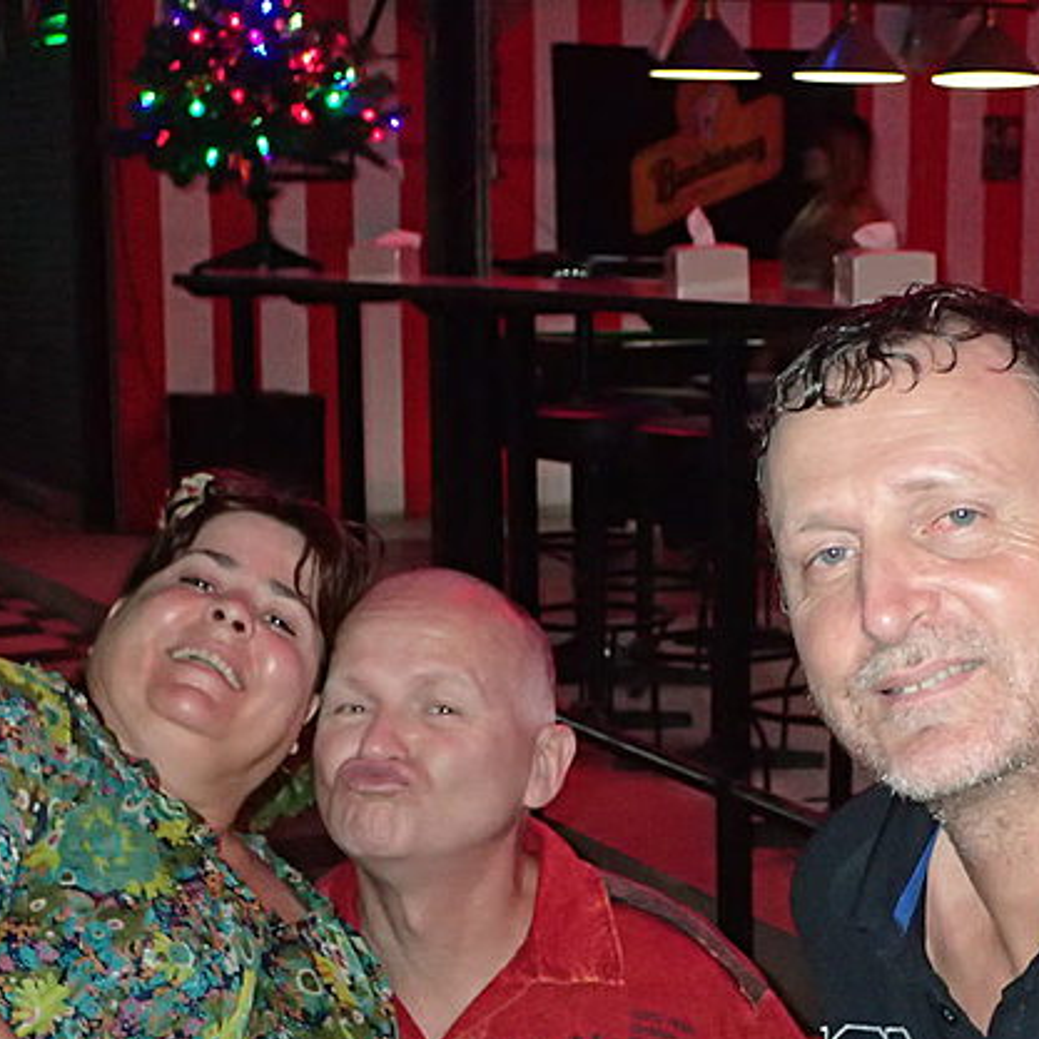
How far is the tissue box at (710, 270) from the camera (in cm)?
433.0
